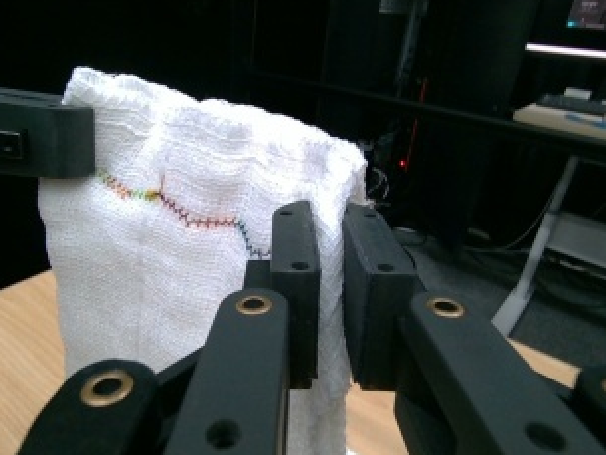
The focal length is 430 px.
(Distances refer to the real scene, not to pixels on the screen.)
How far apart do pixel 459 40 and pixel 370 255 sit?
5.797 feet

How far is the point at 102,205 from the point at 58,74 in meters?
1.118

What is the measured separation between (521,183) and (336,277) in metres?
2.028

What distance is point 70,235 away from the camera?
0.149 metres

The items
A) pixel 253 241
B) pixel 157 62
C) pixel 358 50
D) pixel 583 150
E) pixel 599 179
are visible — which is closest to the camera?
pixel 253 241

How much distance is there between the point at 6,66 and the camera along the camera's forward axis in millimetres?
958

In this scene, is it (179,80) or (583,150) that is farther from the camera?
(179,80)

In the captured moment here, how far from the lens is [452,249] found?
1680mm

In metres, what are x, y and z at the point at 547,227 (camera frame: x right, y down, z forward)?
(0.839, 0.000, 1.506)

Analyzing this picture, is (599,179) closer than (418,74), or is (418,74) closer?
(599,179)

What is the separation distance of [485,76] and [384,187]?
2.129ft

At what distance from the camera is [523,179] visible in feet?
6.159

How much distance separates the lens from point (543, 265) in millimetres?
1933

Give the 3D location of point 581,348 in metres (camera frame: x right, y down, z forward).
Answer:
(0.923, 0.403, 1.458)

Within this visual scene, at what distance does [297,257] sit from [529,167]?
2032 mm

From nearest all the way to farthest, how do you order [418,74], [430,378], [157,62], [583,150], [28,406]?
[430,378], [28,406], [583,150], [157,62], [418,74]

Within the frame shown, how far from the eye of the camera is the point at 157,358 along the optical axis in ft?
0.489

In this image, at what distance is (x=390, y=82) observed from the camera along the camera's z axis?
77.18 inches

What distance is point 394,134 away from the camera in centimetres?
198.1

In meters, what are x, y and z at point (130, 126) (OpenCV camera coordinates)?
(-0.058, -0.034, 0.143)

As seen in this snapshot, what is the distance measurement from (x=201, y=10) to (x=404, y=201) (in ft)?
4.196

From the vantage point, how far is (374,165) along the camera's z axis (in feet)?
6.369

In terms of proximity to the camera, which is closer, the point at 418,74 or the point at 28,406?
the point at 28,406
